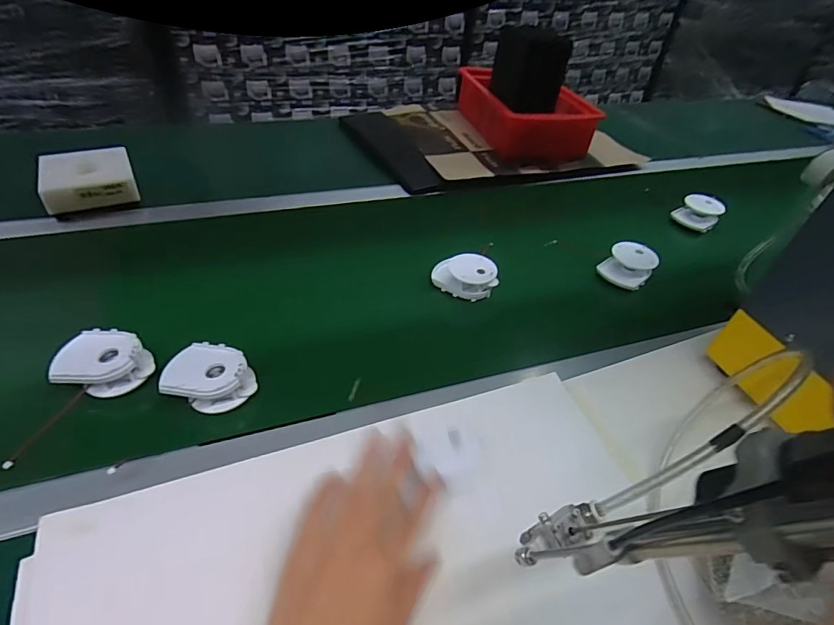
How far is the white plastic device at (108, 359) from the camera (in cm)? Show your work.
Edges: (48, 366), (155, 366)
Physical size ≈ 10.7 cm
Size in the image = 155 - 48 = 107 px
Focal length ≈ 470 px
Distance = focal length · physical size / size in the image = 470 · 10.7 / 107 = 47.0 cm
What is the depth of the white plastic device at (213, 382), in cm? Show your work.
Edges: (158, 380), (257, 380)
Physical size ≈ 9.9 cm
Size in the image = 257 - 158 = 99 px
Distance = focal length · physical size / size in the image = 470 · 9.9 / 99 = 47.0 cm
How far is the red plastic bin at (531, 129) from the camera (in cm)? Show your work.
Edges: (457, 104), (593, 136)
Physical size ≈ 29.0 cm
Size in the image = √((593 - 457)² + (136 - 104)²) = 140 px
Distance = focal length · physical size / size in the image = 470 · 29.0 / 140 = 97.4 cm
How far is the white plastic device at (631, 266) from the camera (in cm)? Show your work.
Edges: (644, 245), (612, 284)
Physical size ≈ 7.4 cm
Size in the image = √((644 - 612)² + (284 - 245)²) = 50 px
Distance = focal length · physical size / size in the image = 470 · 7.4 / 50 = 69.6 cm
